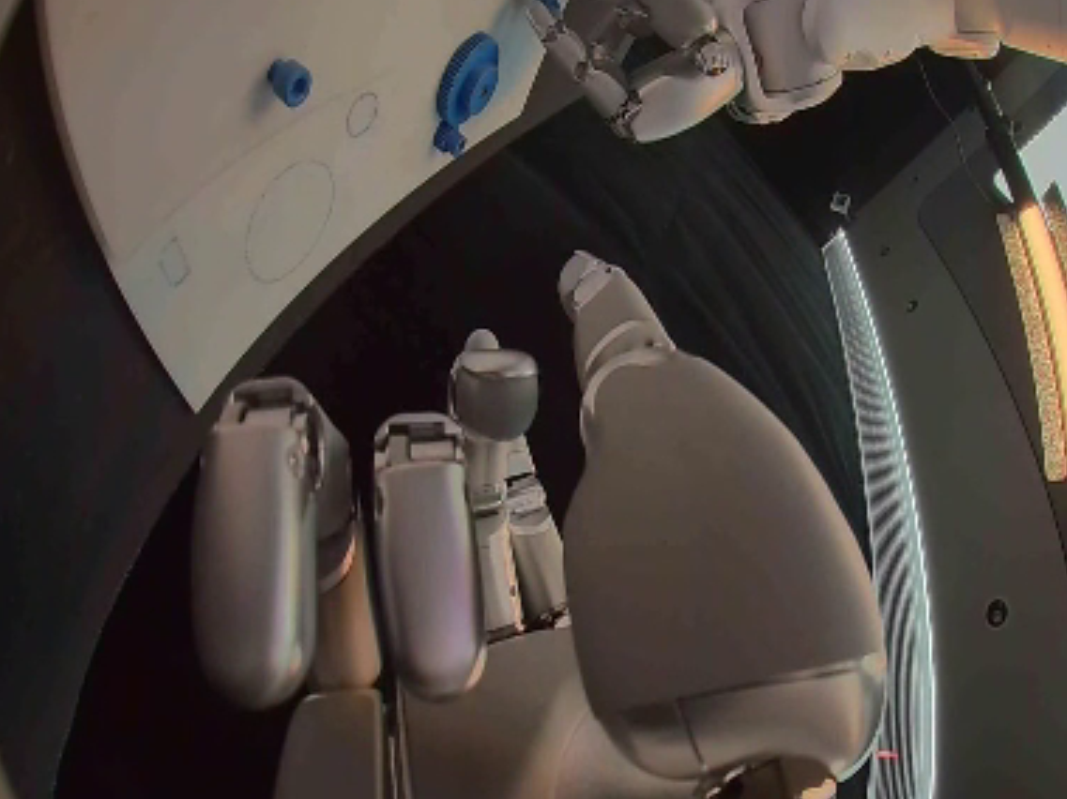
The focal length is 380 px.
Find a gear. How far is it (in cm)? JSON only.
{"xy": [465, 74], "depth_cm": 21.7}
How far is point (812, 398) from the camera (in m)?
1.468
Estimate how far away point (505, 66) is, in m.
0.272
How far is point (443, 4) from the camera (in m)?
0.161
